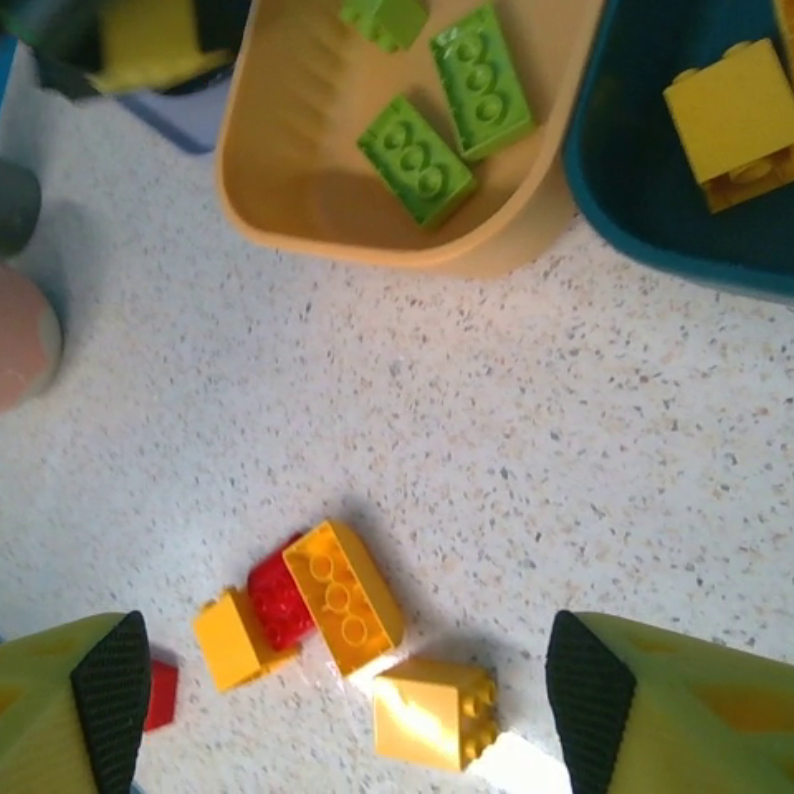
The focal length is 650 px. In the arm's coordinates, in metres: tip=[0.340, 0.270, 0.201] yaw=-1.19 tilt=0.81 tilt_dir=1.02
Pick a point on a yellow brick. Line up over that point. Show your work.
Yellow brick: pixel (432, 707)
Going straight down, the gripper lands at: (606, 557)
Gap right in the picture ≈ -0.062 m
Gap up in the picture ≈ -0.057 m
Picture right, in the arm's axes = (cos(yaw), sin(yaw)) = (cos(-1.19), sin(-1.19)) = (0.372, -0.928)
Picture up, in the arm's axes = (-sin(yaw), cos(yaw)) = (0.928, 0.372)
Move = gap right × picture right + gap up × picture up = -0.062 × (0.372, -0.928) + (-0.057) × (0.928, 0.372) = (-0.076, 0.036) m
Goal = tip + move = (0.340, 0.270) + (-0.076, 0.036) = (0.264, 0.306) m
Length of the move = √((-0.076)² + 0.036²) = 0.084 m
Lined up already (within 0.02 m)? 0.084 ≥ 0.02, so no
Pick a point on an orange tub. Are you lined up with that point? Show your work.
Orange tub: pixel (300, 191)
Going straight down, the gripper lands at: (606, 557)
Gap right in the picture ≈ -0.134 m
Gap up in the picture ≈ 0.183 m
Picture right, in the arm's axes = (cos(yaw), sin(yaw)) = (cos(-1.19), sin(-1.19)) = (0.372, -0.928)
Picture up, in the arm's axes = (-sin(yaw), cos(yaw)) = (0.928, 0.372)
Move = gap right × picture right + gap up × picture up = -0.134 × (0.372, -0.928) + 0.183 × (0.928, 0.372) = (0.120, 0.192) m
Goal = tip + move = (0.340, 0.270) + (0.120, 0.192) = (0.460, 0.462) m
Length of the move = √(0.120² + 0.192²) = 0.226 m
Lined up (within 0.02 m)? 0.226 ≥ 0.02, so no
